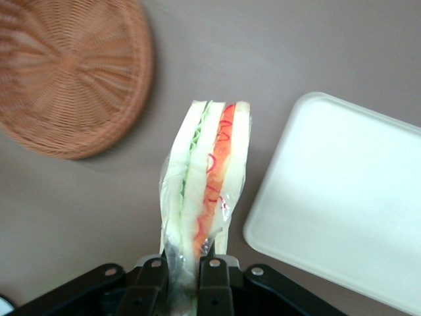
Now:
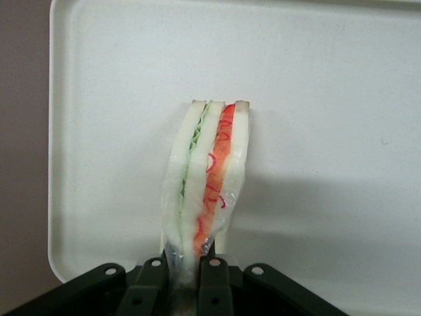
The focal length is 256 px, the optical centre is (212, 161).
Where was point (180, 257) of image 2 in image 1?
moved
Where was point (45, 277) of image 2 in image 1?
[235, 238]
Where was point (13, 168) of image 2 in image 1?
hidden
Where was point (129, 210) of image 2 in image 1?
[297, 217]
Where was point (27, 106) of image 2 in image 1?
[262, 148]
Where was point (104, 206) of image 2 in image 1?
[284, 211]
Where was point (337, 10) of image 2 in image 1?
out of view
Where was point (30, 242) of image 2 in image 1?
[235, 218]
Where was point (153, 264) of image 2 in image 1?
on the gripper
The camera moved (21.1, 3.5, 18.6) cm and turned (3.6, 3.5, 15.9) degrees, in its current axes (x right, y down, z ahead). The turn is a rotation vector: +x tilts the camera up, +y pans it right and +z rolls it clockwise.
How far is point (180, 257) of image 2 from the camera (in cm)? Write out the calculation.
Match in image 1: it moved, so can't triangulate
Depth ≈ 12.5 cm
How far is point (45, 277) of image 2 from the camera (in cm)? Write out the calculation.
Match in image 1: (235, 238)
Lens distortion: small
Corrected for the turn = (235, 238) rotated by (-3.6, -3.5, -15.9) degrees = (243, 248)
Shift in x = 243 − 45 = 198 px
Pixels from centre = 243 − 212 = 31 px
Depth = (focal length × move right − pixels from centre × move ahead) / shift = (256 × 21.1 − 31 × 18.6) / 198 = (5401.6 − 576.6) / 198 = 4825 / 198 = 24.4 cm
